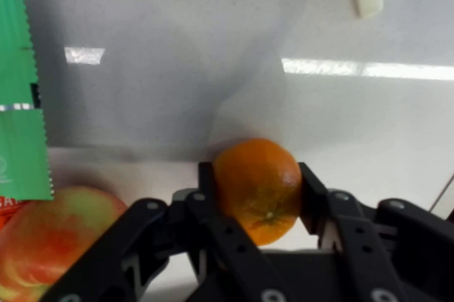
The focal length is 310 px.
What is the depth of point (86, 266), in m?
0.087
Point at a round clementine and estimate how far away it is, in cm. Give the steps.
Position in the image: (258, 177)
Edge pixels: (223, 151), (295, 220)
Apparent size = sqrt((295 - 223)^2 + (220 - 151)^2) = 100 px
True size: about 4.7 cm
Distance = focal length * true size / apparent size = 310 * 4.7 / 100 = 14.6 cm
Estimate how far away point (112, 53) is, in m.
0.137
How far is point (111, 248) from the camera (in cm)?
9.5
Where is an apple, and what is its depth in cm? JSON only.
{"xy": [51, 232], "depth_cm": 12.5}
